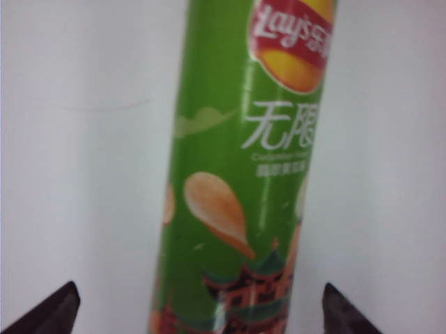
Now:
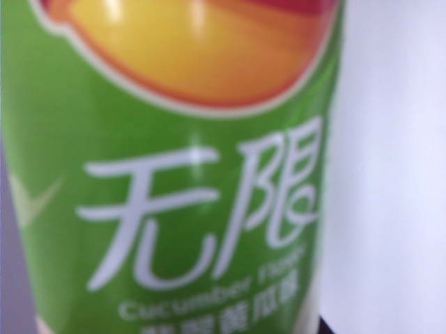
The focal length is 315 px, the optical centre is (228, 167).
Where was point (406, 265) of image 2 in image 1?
[361, 162]
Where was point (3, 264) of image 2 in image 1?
out of view
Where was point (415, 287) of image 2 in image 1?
[374, 190]
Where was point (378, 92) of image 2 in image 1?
out of view
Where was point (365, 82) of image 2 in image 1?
out of view
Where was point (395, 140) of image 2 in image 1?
out of view
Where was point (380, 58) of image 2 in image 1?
out of view
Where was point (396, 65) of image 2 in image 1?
out of view
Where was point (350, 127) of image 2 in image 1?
out of view
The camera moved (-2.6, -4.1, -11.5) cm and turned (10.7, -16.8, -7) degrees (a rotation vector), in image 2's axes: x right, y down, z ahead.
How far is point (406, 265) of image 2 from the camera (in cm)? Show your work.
Match in image 1: (361, 162)
Lens distortion: small
With the camera's turn undone = (361, 162) rotated by (-10.7, 16.8, 7) degrees = (490, 253)
Shift in x = 490 - 406 = 84 px
Pixels from centre = 490 - 228 = 262 px
Depth = (focal length * move right - pixels from centre * move ahead) / shift = (315 * (-2.6) - 262 * (-11.5)) / 84 = (-819 - (-3013)) / 84 = 2194 / 84 = 26.1 cm
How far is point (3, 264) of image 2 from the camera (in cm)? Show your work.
Match in image 1: out of view, so can't triangulate
Depth by eye ~ 54.2 cm
